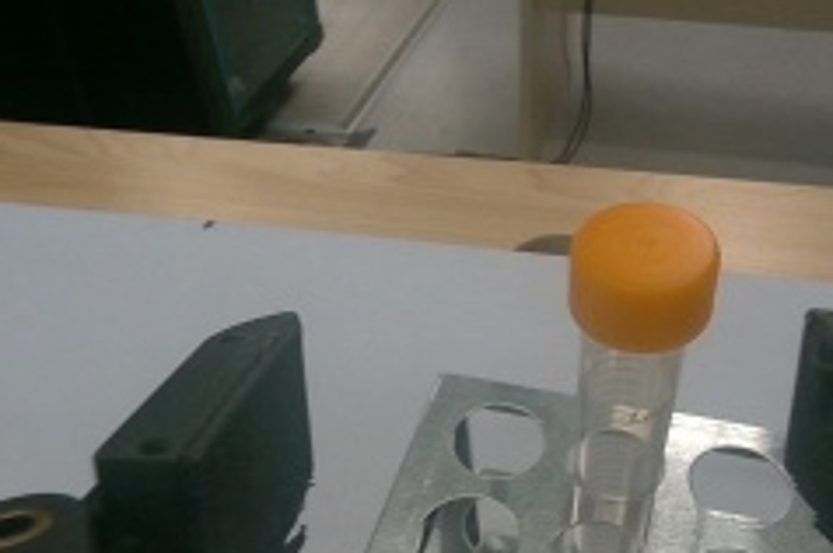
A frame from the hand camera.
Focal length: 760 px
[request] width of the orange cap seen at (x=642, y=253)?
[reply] 1.9 centimeters
